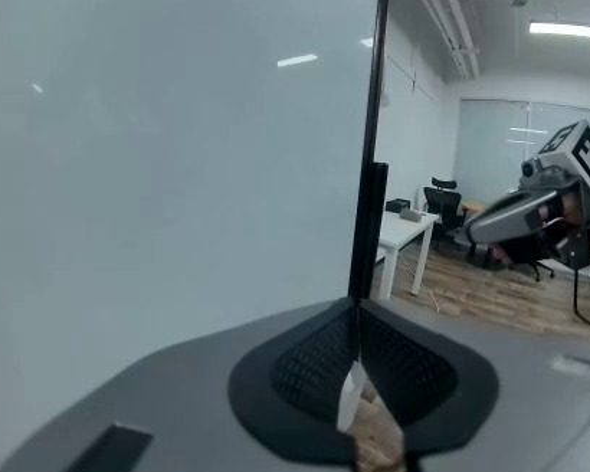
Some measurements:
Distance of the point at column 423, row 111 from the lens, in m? 2.11 meters.
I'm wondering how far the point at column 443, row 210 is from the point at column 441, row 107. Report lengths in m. 1.64 meters.
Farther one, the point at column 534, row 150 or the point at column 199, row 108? The point at column 534, row 150.
